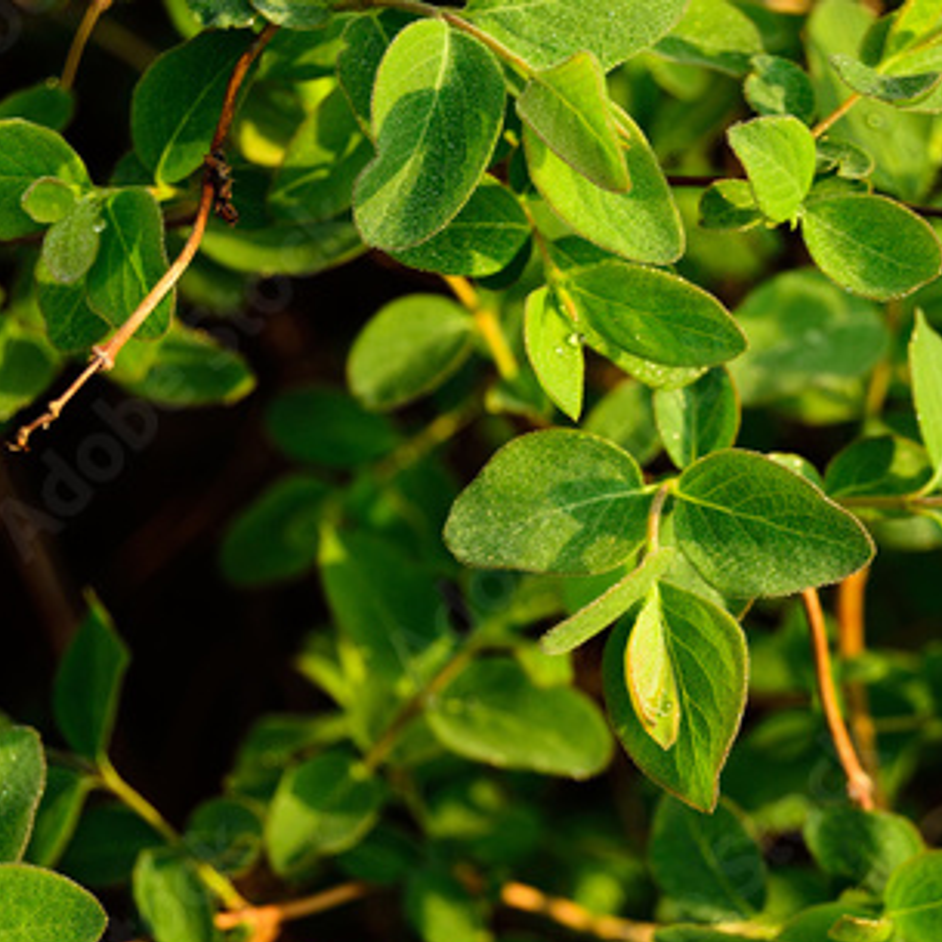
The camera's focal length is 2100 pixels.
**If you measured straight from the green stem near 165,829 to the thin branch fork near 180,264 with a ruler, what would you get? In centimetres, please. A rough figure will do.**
12 cm.

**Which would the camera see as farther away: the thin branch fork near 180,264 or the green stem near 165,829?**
The green stem.

